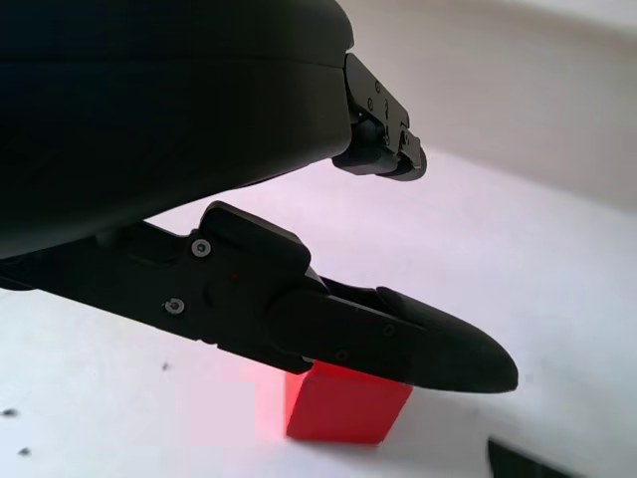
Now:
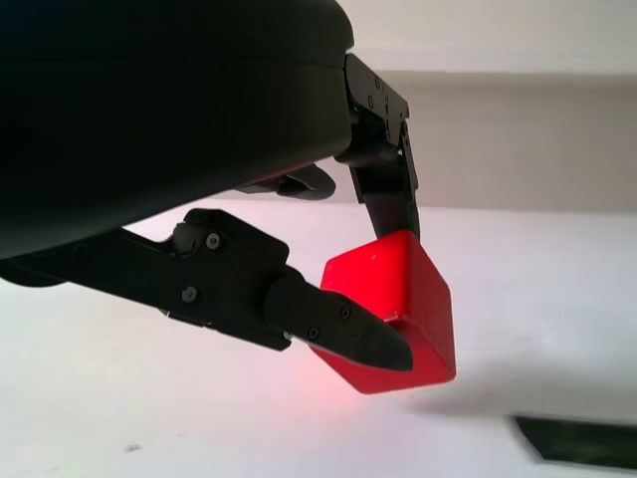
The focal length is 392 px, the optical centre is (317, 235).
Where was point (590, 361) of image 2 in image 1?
[609, 424]
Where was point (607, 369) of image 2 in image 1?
[623, 439]
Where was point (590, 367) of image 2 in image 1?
[606, 430]
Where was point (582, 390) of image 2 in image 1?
[586, 450]
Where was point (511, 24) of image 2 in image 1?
out of view
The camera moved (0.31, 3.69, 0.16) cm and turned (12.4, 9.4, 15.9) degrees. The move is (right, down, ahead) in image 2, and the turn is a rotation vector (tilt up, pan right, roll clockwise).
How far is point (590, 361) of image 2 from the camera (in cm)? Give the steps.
Match in image 1: (609, 424)
Lens distortion: small
With the camera's turn undone = (609, 424) rotated by (-12.4, -9.4, -15.9) degrees = (594, 427)
Parallax in y = 427 - 361 = 66 px
Pixels from centre = 427 - 235 = 192 px
Depth = (focal length * move down - pixels from centre * move ahead) / parallax = (392 * 3.69 - 192 * 0.16) / 66 = (1446.48 - 30.72) / 66 = 1415.76 / 66 = 21.5 cm
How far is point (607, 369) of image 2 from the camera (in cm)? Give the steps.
Match in image 1: (623, 439)
Lens distortion: small
With the camera's turn undone = (623, 439) rotated by (-12.4, -9.4, -15.9) degrees = (611, 438)
Parallax in y = 438 - 369 = 69 px
Pixels from centre = 438 - 235 = 203 px
Depth = (focal length * move down - pixels from centre * move ahead) / parallax = (392 * 3.69 - 203 * 0.16) / 69 = (1446.48 - 32.48) / 69 = 1414 / 69 = 20.5 cm
